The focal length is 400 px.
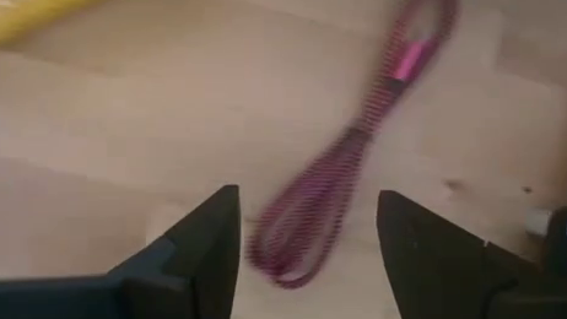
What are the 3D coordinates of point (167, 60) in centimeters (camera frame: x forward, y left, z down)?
(17.8, 5.2, -4.4)

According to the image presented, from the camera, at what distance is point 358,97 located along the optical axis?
0.18m

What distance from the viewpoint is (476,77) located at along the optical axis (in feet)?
0.60

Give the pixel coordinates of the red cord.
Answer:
[338, 169]

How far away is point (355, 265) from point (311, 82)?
0.280ft

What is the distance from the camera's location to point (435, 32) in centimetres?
18.2

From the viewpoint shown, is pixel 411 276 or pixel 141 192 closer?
pixel 411 276

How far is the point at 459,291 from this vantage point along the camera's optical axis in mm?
69

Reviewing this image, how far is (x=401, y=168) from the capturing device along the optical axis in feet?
0.60

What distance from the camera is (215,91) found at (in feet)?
0.59

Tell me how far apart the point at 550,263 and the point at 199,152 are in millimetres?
154

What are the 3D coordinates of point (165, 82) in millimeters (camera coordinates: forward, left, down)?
(178, 53, -34)

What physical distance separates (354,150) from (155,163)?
89 mm

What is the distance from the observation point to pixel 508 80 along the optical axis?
185mm

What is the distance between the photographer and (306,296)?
18.3cm

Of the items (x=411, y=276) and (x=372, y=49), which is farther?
(x=372, y=49)
